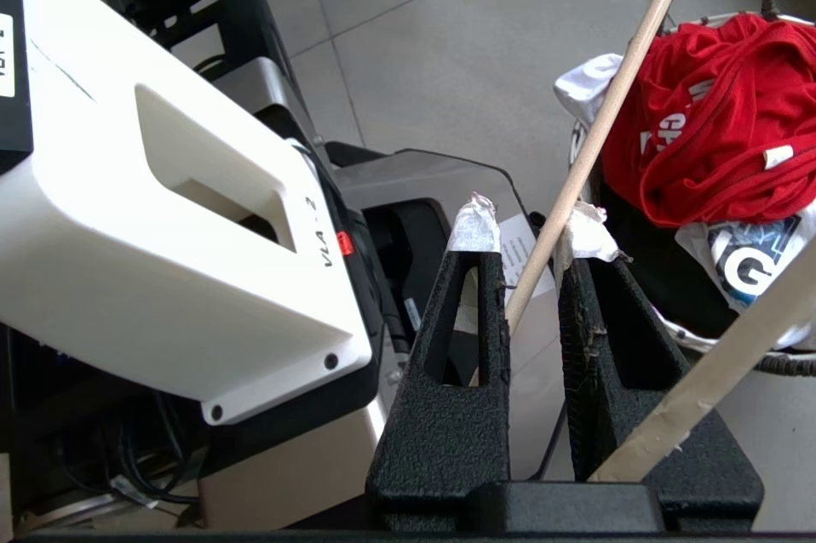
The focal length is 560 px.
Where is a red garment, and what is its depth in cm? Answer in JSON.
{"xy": [787, 97], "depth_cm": 50.2}
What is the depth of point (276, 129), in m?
0.500
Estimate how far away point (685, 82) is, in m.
0.503
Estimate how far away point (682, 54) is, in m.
0.499
